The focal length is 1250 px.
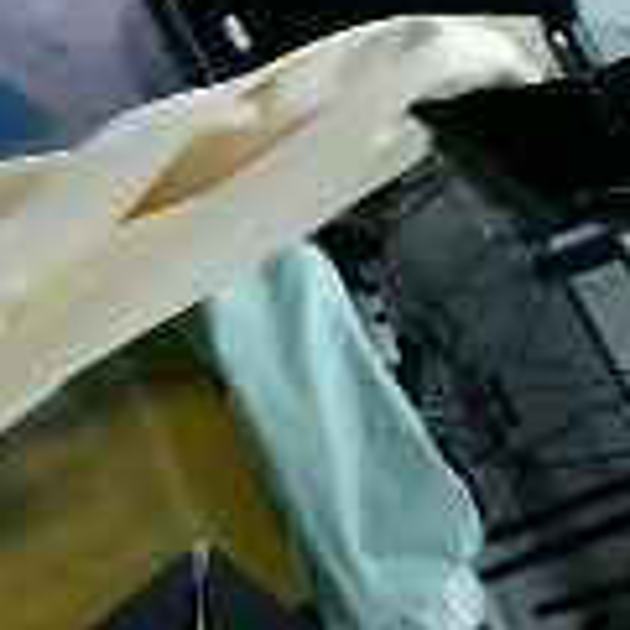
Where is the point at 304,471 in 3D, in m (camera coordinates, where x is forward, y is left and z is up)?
(0.937, 0.008, -0.117)

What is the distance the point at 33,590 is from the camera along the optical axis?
728 mm

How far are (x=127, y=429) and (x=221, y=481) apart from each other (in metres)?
0.105

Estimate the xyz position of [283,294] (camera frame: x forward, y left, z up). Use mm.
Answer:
(980, 24, 16)

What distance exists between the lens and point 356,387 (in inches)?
38.54

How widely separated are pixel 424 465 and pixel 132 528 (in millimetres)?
244

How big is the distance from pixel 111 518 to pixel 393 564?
24.2 centimetres

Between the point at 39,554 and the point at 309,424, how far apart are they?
0.268 metres

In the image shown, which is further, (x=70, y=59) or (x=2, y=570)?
(x=70, y=59)

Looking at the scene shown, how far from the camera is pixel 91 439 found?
83.6 centimetres

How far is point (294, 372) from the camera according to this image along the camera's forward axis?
3.142 feet

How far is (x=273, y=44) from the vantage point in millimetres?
1985

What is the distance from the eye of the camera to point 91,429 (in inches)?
33.15

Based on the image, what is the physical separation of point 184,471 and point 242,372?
0.087 metres

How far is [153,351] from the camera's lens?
954mm

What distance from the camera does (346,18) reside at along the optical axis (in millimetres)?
1928

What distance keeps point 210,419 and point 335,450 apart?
0.101 metres

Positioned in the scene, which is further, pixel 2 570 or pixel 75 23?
pixel 75 23

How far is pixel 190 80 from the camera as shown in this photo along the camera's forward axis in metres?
1.248

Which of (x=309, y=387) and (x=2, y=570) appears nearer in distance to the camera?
(x=2, y=570)

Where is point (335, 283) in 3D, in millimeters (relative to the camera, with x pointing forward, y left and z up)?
(1025, -17, 25)
